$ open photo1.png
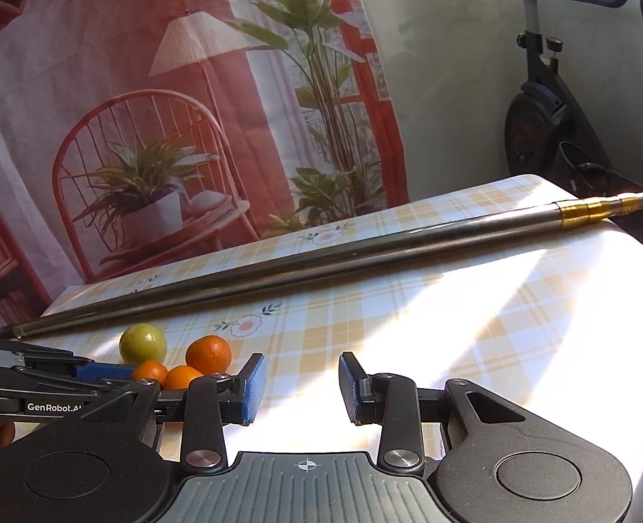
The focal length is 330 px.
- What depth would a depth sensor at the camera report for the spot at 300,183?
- ~841 millimeters.
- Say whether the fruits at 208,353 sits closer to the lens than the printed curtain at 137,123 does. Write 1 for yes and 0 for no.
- 1
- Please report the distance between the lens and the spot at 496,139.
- ~1195 millimeters.
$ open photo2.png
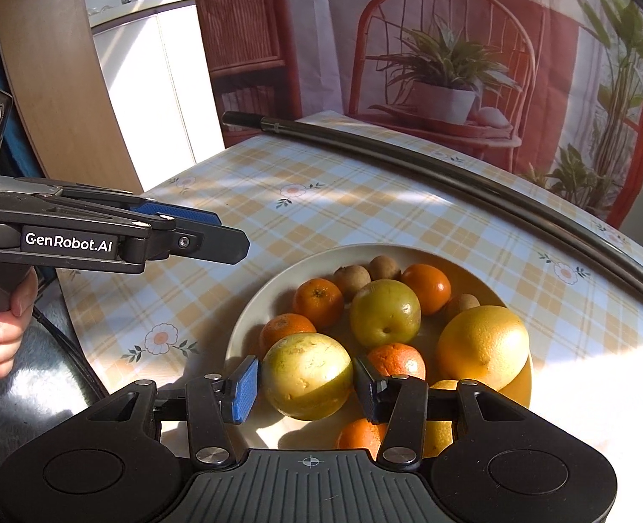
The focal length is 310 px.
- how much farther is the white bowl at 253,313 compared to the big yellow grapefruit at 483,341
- ~58 millimeters.
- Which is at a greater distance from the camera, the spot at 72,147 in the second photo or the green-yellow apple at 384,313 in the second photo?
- The spot at 72,147 in the second photo.
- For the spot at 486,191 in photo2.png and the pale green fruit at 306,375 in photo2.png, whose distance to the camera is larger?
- The spot at 486,191 in photo2.png.
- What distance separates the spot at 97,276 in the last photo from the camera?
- ~286 millimeters.
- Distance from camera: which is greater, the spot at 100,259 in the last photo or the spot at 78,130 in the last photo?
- The spot at 78,130 in the last photo.
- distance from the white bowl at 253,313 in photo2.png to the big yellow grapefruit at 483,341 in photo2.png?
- ~147 millimeters.
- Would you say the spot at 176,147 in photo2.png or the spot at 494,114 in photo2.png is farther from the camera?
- The spot at 176,147 in photo2.png.
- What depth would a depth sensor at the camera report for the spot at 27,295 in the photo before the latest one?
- ~543 millimeters.
